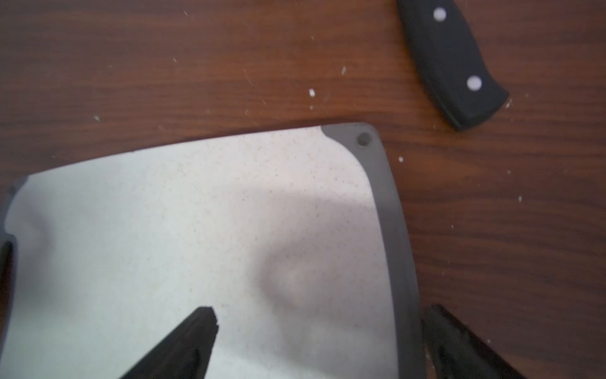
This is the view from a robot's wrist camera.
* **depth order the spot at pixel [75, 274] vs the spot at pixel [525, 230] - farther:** The spot at pixel [75, 274].
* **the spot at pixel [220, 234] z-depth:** 15.2 centimetres.
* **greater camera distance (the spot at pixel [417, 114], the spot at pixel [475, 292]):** The spot at pixel [417, 114].
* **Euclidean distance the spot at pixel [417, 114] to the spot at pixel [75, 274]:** 28.7 centimetres.
